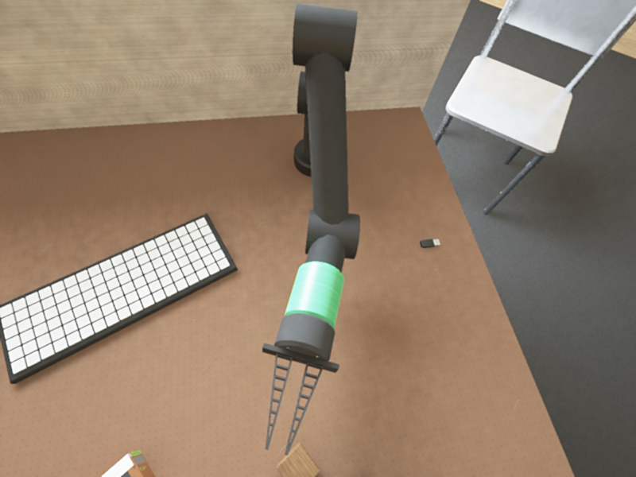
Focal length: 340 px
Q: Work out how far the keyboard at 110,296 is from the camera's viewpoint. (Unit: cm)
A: The z-distance from the camera to the keyboard at 110,296 is 55.2cm.
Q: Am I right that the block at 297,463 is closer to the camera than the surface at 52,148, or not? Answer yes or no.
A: yes
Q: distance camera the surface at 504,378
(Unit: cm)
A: From the lens, the surface at 504,378 is about 55.0cm away.
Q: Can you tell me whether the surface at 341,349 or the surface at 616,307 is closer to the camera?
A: Weighing the surface at 341,349 against the surface at 616,307 for camera distance, the nearer is the surface at 341,349.
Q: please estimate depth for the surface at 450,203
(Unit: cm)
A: Seen from the camera, the surface at 450,203 lies at a depth of 70.5cm.
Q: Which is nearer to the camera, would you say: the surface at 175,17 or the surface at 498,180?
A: Measured from the camera, the closer of the surface at 175,17 and the surface at 498,180 is the surface at 175,17.
